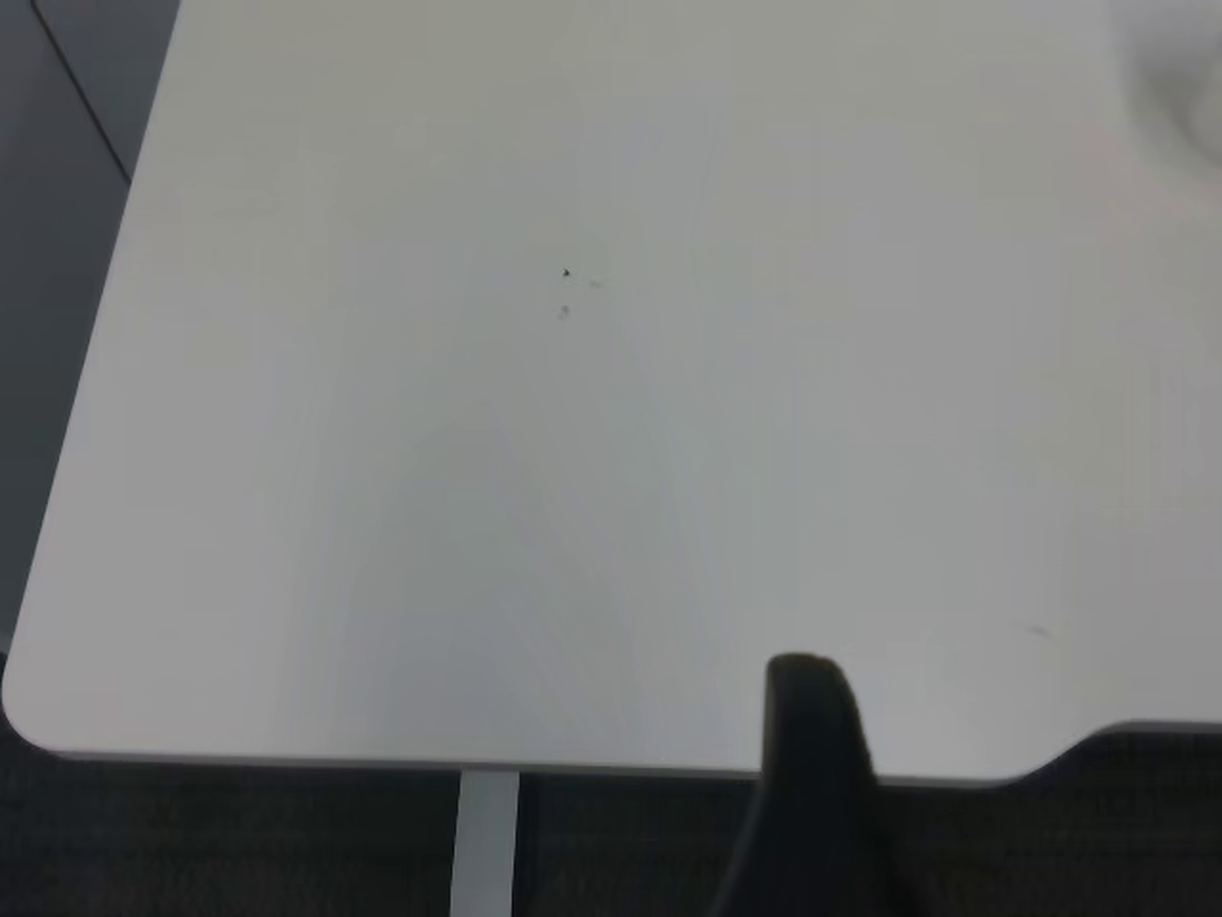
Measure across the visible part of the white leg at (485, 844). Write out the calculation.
True size ≈ 6.2 cm
Edges: (455, 842), (514, 846)
Apparent size = √((514 - 455)² + (846 - 842)²) = 59 px
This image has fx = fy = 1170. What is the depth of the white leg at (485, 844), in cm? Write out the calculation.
Depth = focal length · true size / apparent size = 1170 · 6.2 / 59 = 122.9 cm
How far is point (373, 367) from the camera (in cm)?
53.1
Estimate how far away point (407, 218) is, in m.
0.571
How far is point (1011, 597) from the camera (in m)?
0.483
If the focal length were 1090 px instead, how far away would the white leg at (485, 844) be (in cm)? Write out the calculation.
Depth = focal length · true size / apparent size = 1090 · 6.2 / 59 = 114.5 cm
